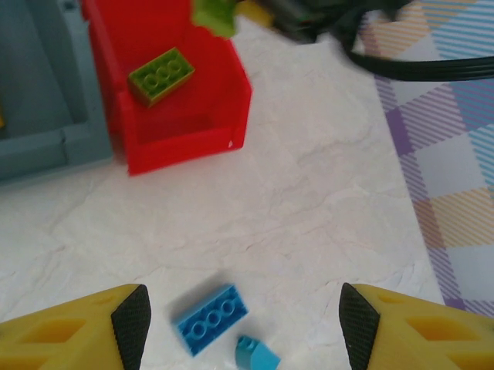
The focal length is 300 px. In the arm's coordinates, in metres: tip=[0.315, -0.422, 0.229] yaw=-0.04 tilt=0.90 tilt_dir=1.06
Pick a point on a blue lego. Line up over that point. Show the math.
Blue lego: pixel (252, 354)
Where the gripper would land: (127, 291)
Offset right in the image ≈ 0.106 m
Offset up in the image ≈ -0.054 m
Image right, in the arm's axes = (cos(yaw), sin(yaw)) = (cos(-0.04), sin(-0.04)) = (0.999, -0.040)
Image up, in the arm's axes = (-sin(yaw), cos(yaw)) = (0.040, 0.999)
Move = offset right × image right + offset up × image up = 0.106 × (0.999, -0.040) + (-0.054) × (0.040, 0.999) = (0.104, -0.058) m
Target = tip + move = (0.315, -0.422) + (0.104, -0.058) = (0.419, -0.480) m
Length of the move = √(0.104² + (-0.058)²) = 0.119 m
Lined up already (within 0.02 m)? 0.119 ≥ 0.02, so no
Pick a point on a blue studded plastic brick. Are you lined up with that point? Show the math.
Blue studded plastic brick: pixel (199, 325)
Where the gripper would land: (127, 291)
Offset right in the image ≈ 0.060 m
Offset up in the image ≈ -0.029 m
Image right, in the arm's axes = (cos(yaw), sin(yaw)) = (cos(-0.04), sin(-0.04)) = (0.999, -0.040)
Image up, in the arm's axes = (-sin(yaw), cos(yaw)) = (0.040, 0.999)
Move = offset right × image right + offset up × image up = 0.060 × (0.999, -0.040) + (-0.029) × (0.040, 0.999) = (0.059, -0.031) m
Target = tip + move = (0.315, -0.422) + (0.059, -0.031) = (0.374, -0.453) m
Length of the move = √(0.059² + (-0.031)²) = 0.067 m
Lined up (within 0.02 m)? 0.067 ≥ 0.02, so no
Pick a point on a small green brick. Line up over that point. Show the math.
Small green brick: pixel (160, 76)
Where the gripper would land: (127, 291)
Offset right in the image ≈ 0.004 m
Offset up in the image ≈ 0.204 m
Image right, in the arm's axes = (cos(yaw), sin(yaw)) = (cos(-0.04), sin(-0.04)) = (0.999, -0.040)
Image up, in the arm's axes = (-sin(yaw), cos(yaw)) = (0.040, 0.999)
Move = offset right × image right + offset up × image up = 0.004 × (0.999, -0.040) + 0.204 × (0.040, 0.999) = (0.012, 0.204) m
Target = tip + move = (0.315, -0.422) + (0.012, 0.204) = (0.327, -0.218) m
Length of the move = √(0.012² + 0.204²) = 0.204 m
Lined up already (within 0.02 m)? 0.204 ≥ 0.02, so no
